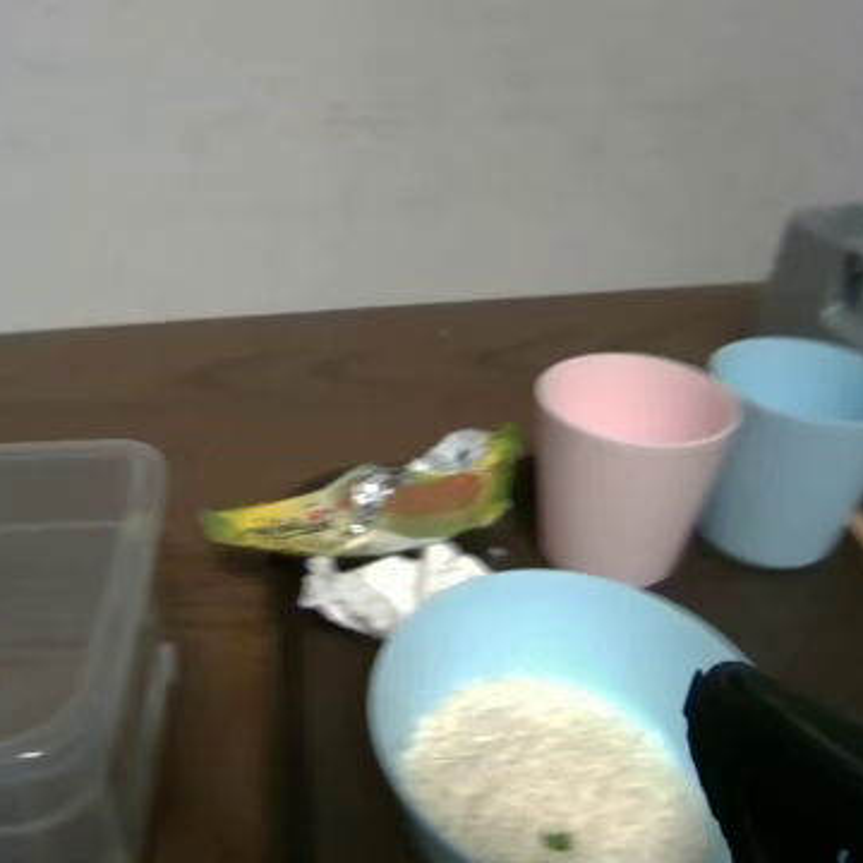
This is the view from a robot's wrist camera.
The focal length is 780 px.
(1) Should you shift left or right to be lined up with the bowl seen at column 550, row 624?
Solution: right
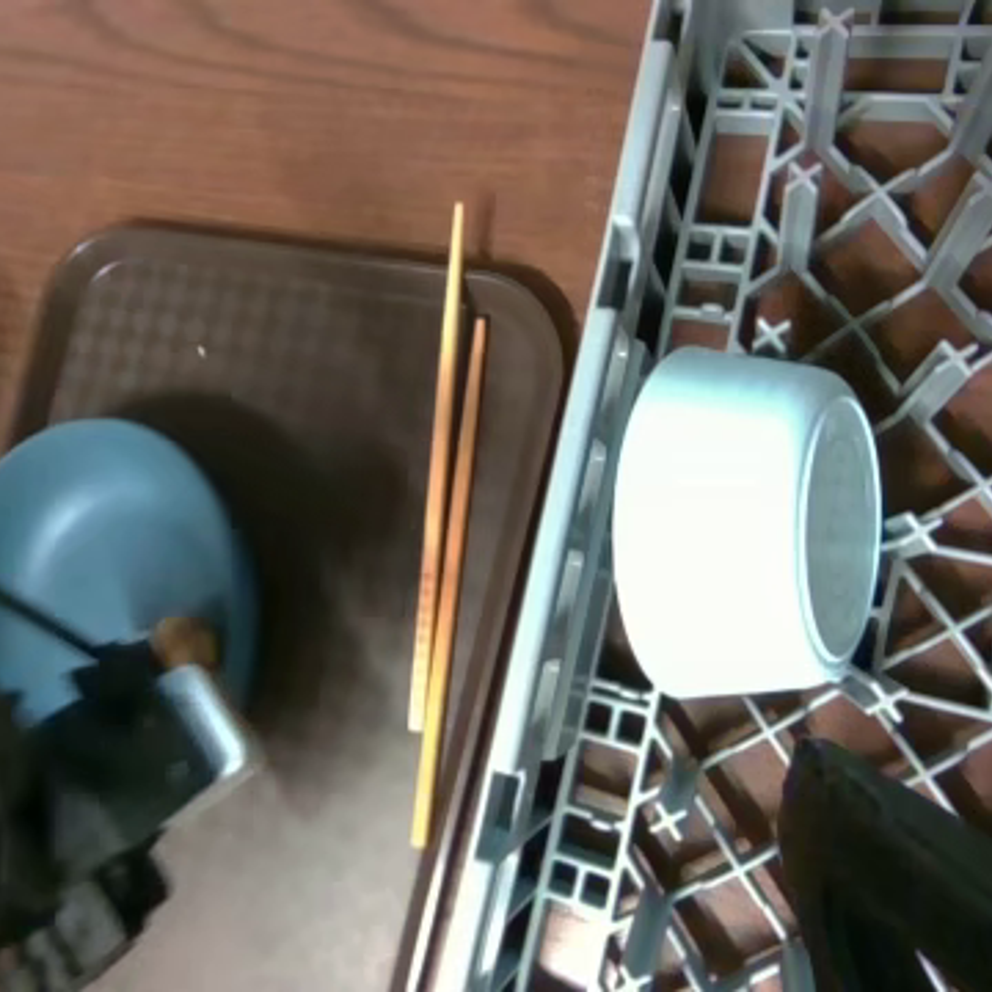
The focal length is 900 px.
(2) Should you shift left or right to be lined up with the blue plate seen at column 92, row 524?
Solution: left
